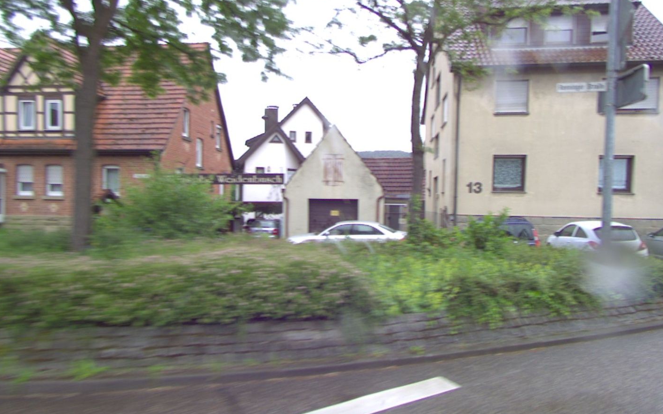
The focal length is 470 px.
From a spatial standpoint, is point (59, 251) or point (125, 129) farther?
point (125, 129)

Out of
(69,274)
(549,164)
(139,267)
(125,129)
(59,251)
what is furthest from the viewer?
(125,129)

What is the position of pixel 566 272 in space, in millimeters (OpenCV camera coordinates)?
(3203, 859, 6485)

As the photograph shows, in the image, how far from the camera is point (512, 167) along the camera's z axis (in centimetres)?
1835

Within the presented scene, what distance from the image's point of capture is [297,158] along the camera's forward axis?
1467 inches

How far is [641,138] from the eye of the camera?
17565 millimetres

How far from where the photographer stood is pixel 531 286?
5.94m

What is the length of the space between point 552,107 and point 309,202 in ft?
32.2

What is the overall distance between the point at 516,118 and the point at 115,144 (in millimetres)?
16295

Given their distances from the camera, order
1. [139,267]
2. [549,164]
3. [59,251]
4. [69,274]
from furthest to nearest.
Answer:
[549,164], [59,251], [139,267], [69,274]

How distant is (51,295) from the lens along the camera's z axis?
4.05 metres

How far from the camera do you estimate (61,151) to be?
778 inches

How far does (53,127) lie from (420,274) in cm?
2017

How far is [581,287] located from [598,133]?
45.1 feet

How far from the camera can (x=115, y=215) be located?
29.2 ft

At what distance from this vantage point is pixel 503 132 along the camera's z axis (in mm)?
18094

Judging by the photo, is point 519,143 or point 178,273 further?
point 519,143

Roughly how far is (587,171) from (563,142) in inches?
54.3

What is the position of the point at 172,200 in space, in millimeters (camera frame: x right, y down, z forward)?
(-3357, -128, 9720)

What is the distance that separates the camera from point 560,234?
16083mm

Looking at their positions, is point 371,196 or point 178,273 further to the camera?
point 371,196

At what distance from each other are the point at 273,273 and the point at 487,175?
49.7 ft

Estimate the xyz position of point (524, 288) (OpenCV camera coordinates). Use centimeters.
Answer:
(244, 99, 597)
